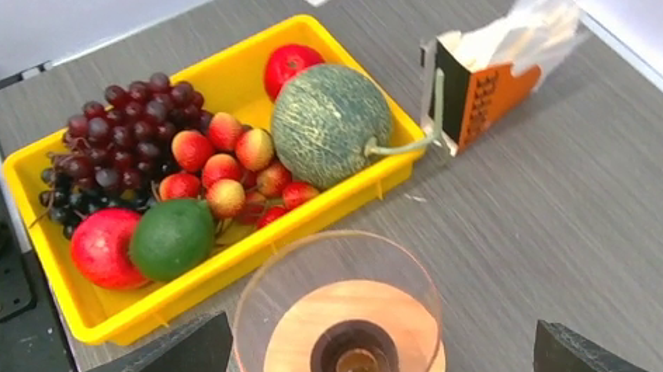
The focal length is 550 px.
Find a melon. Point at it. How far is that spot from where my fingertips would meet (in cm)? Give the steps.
Where the fingertips would meet: pixel (378, 332), depth ≈ 14.9 cm
Melon: pixel (332, 120), depth ≈ 49.8 cm
Forward = object depth − fingertip depth = 49.8 − 14.9 = 34.9 cm
Right of the fingertips ≈ -4.8 cm
Down from the fingertips ≈ -15.0 cm
Total distance = √(forward² + right² + down²) = √(34.9² + (-4.8)² + (-15.0)²) = 38.3 cm
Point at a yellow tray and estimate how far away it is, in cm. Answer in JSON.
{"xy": [100, 315], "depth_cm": 51.8}
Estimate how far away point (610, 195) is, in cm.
58.4
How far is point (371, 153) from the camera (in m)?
0.539
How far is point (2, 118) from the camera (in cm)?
66.8
